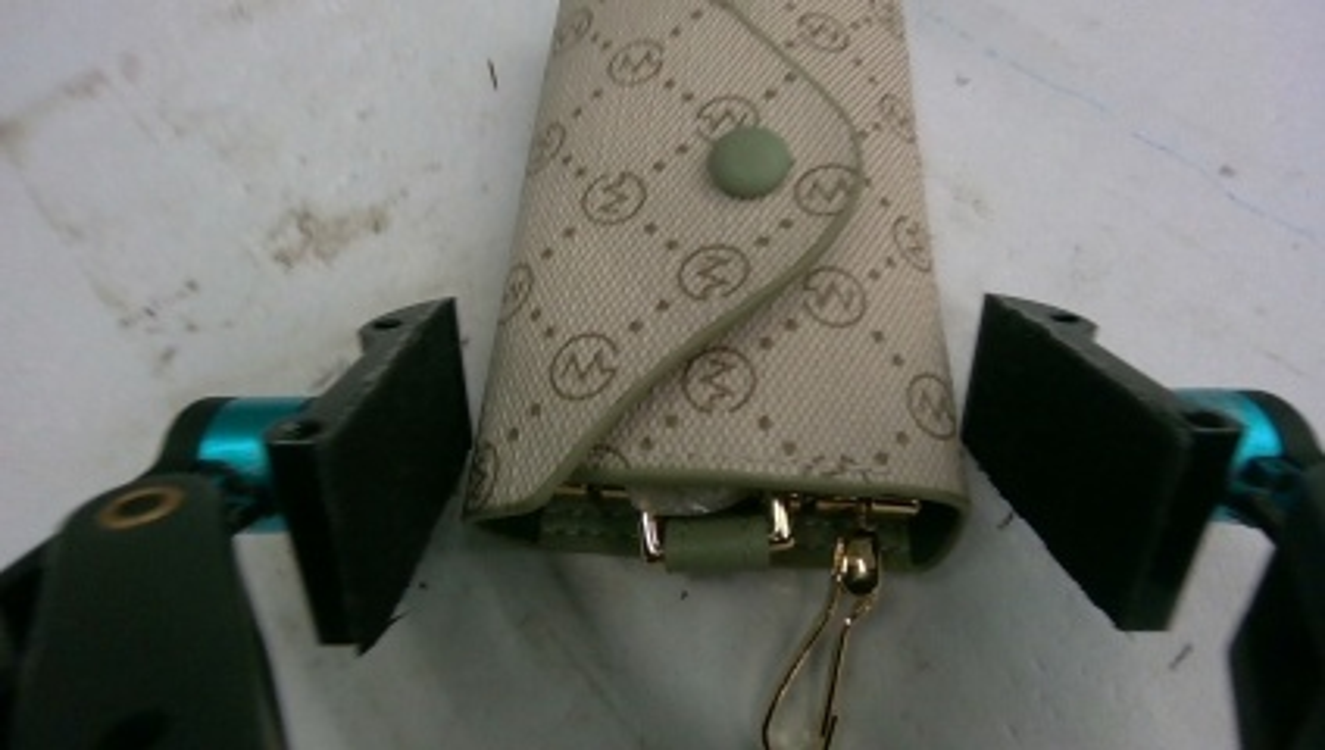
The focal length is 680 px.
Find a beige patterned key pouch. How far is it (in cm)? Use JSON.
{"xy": [720, 414], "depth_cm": 7.5}
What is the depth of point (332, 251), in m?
0.12
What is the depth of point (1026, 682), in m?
0.09
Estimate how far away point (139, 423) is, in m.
0.11
